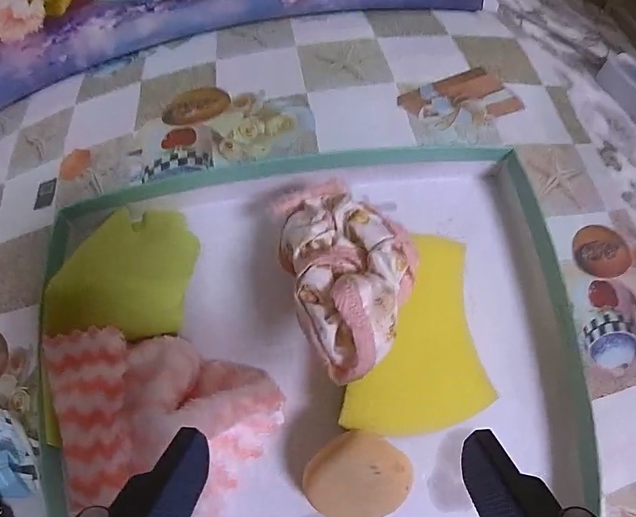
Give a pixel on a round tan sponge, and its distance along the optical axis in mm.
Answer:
(357, 477), 164 mm

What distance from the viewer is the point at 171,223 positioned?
0.791 ft

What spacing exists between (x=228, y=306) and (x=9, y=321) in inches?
6.76

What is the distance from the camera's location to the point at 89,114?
306mm

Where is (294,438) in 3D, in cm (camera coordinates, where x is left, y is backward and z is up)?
(1.3, -20.0, -9.2)

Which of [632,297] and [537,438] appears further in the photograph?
[632,297]

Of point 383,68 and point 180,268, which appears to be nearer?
point 180,268

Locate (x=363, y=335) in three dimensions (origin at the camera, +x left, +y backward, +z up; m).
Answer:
(-0.017, -0.152, -0.028)

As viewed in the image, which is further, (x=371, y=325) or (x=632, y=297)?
(x=632, y=297)

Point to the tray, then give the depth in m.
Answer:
(561, 305), 0.200 m

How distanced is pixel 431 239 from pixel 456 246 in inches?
0.54

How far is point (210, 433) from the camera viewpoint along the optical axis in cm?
16.4

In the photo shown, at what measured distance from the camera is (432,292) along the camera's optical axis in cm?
19.5

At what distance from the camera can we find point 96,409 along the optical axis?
177 mm

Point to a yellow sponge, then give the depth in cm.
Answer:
(424, 379), 18.1 cm

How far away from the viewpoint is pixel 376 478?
162 millimetres

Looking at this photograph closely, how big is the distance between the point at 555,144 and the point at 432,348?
20.6cm

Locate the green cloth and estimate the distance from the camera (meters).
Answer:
[119, 278], 0.198 meters

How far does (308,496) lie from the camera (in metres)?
0.17

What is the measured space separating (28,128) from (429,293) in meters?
0.38

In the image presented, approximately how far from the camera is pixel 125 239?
224mm
